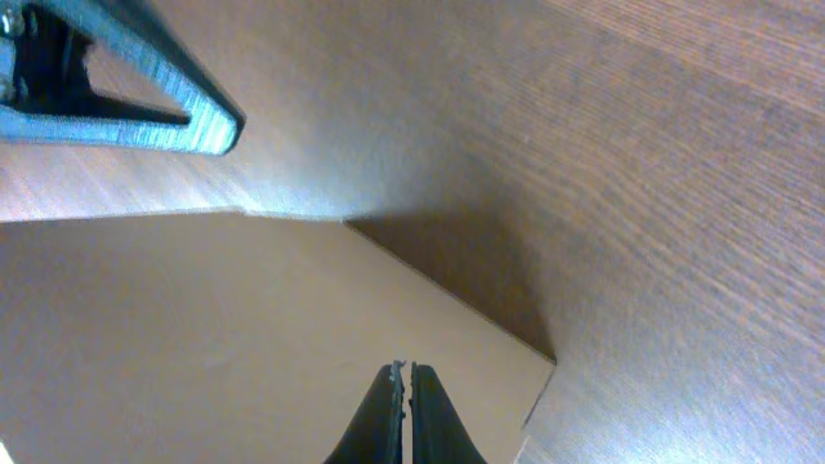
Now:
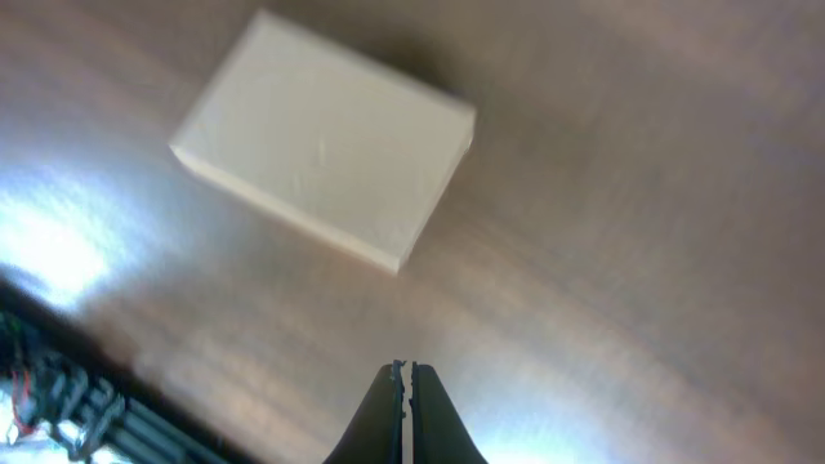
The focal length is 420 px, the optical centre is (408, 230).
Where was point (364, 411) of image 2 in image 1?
on the gripper
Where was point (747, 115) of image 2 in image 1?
out of view
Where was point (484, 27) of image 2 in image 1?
[600, 178]
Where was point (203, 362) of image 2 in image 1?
out of view
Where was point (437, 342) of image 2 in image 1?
out of view
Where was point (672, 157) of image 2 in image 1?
out of view
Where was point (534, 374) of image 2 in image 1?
out of view
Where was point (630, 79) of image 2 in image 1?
out of view
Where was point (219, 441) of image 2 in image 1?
out of view
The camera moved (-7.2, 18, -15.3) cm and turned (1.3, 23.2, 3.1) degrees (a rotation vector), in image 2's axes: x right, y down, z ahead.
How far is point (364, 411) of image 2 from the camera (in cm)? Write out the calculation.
Match in image 1: it moves with the camera, so can't triangulate
Estimated depth ≈ 6.9 cm
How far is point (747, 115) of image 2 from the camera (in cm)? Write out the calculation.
Match in image 1: out of view, so can't triangulate
Estimated depth ≈ 41.0 cm
